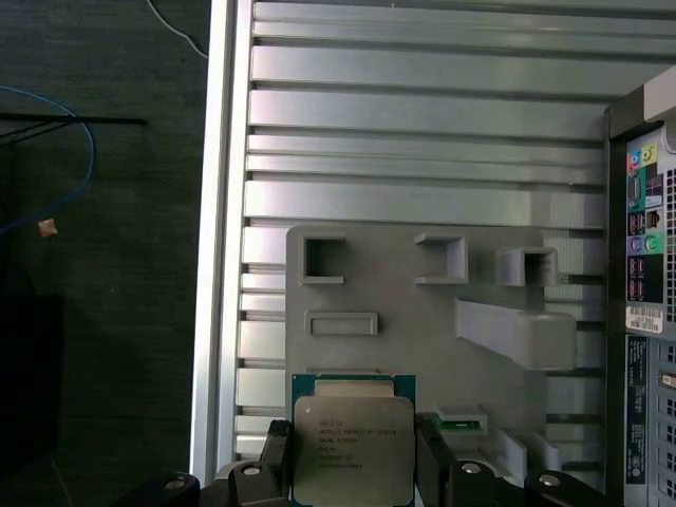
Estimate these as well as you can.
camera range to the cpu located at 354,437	14.1 centimeters
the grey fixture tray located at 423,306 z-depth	34.8 centimeters
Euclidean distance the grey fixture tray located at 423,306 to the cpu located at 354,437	21.9 centimeters
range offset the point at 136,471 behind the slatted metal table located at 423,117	80.0 centimeters
